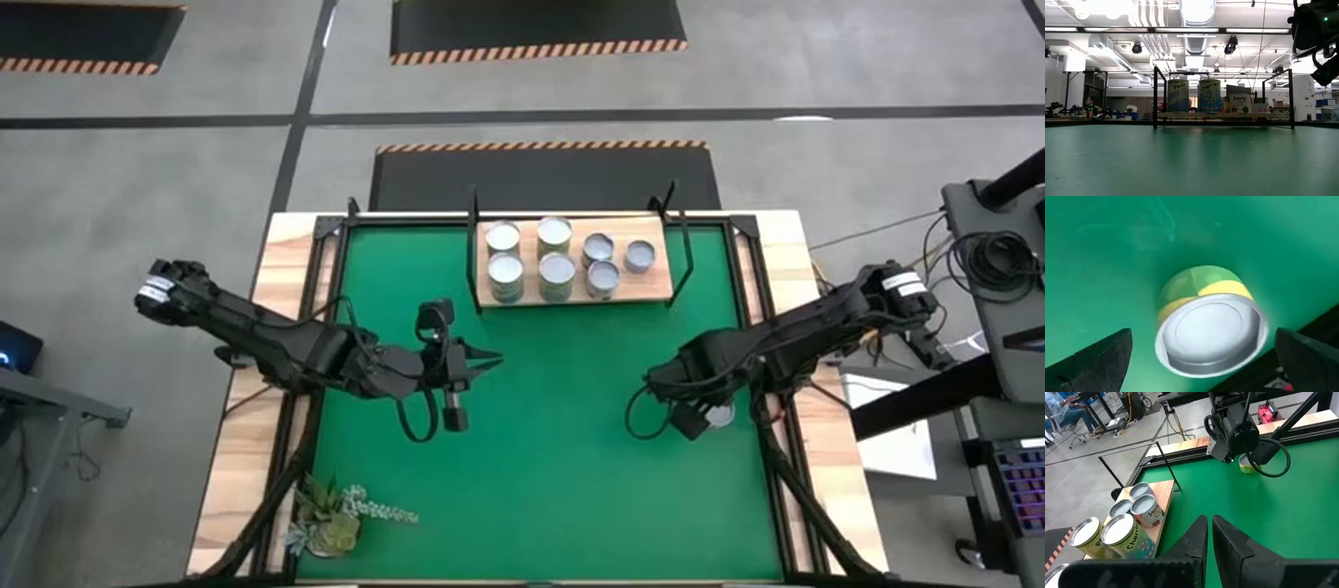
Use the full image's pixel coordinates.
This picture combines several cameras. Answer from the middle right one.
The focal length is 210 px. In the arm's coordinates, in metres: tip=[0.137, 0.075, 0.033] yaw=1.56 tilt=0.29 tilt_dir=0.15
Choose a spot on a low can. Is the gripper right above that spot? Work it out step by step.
Low can: pixel (1209, 331)
Spot straight below the gripper: (1206, 324)
Error right in the image ≈ 0.002 m
Error up in the image ≈ -0.005 m
Image right, in the arm's axes = (cos(yaw), sin(yaw)) = (cos(1.56), sin(1.56)) = (0.011, 1.000)
Image up, in the arm's axes = (-sin(yaw), cos(yaw)) = (-1.000, 0.011)
Move = error right × image right + error up × image up = 0.002 × (0.011, 1.000) + (-0.005) × (-1.000, 0.011) = (0.005, 0.002) m
Target = tip + move = (0.137, 0.075) + (0.005, 0.002) = (0.142, 0.077) m
Length of the move = √(0.005² + 0.002²) = 0.005 m
Lined up (within 0.02 m)? 0.005 < 0.02, so yes
